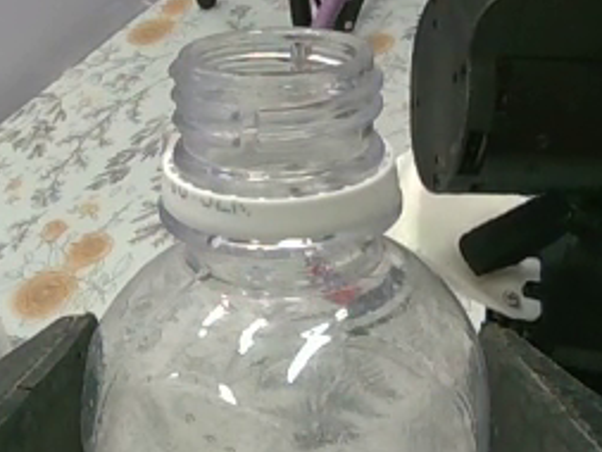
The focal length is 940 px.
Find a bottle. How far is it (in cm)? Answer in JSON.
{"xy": [286, 384], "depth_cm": 11.6}
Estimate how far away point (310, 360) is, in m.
0.117
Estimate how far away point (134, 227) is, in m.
0.601
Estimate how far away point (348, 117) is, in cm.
11.1
